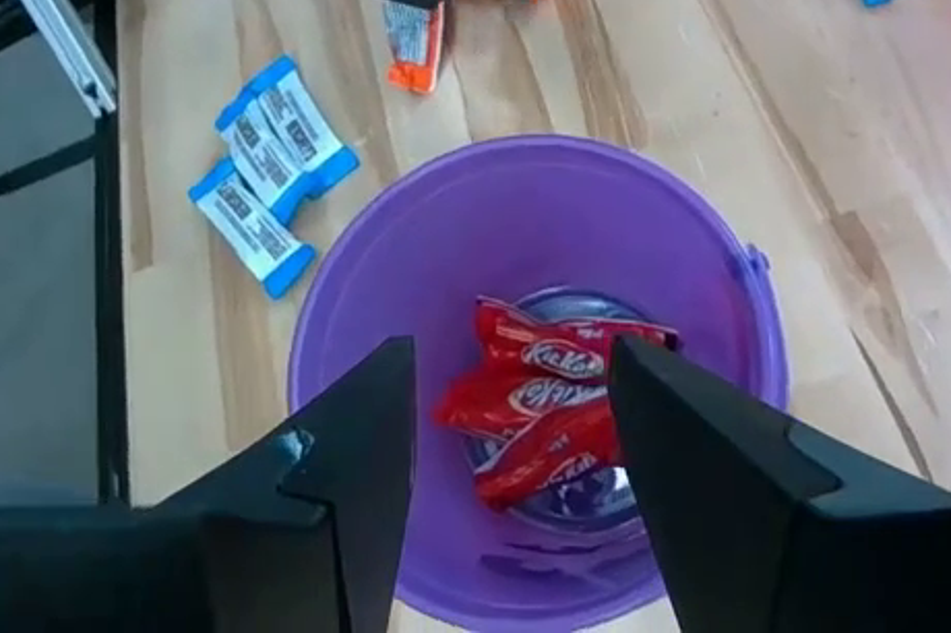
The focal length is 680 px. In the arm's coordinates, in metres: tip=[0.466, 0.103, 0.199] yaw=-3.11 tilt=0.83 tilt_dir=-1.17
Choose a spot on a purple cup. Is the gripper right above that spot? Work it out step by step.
Purple cup: at (712, 222)
Spot straight below the gripper: (670, 473)
Gap right in the picture ≈ 0.030 m
Gap up in the picture ≈ 0.057 m
Picture right, in the arm's axes = (cos(yaw), sin(yaw)) = (cos(-3.11), sin(-3.11)) = (-1.000, -0.032)
Picture up, in the arm's axes = (-sin(yaw), cos(yaw)) = (0.032, -1.000)
Move = gap right * picture right + gap up * picture up = 0.030 * (-1.000, -0.032) + 0.057 * (0.032, -1.000) = (-0.028, -0.058) m
New position = tip + move = (0.466, 0.103) + (-0.028, -0.058) = (0.438, 0.045) m
Length of the move = sqrt((-0.028)^2 + (-0.058)^2) = 0.064 m
Lined up (within 0.02 m)? 0.064 >= 0.02, so no
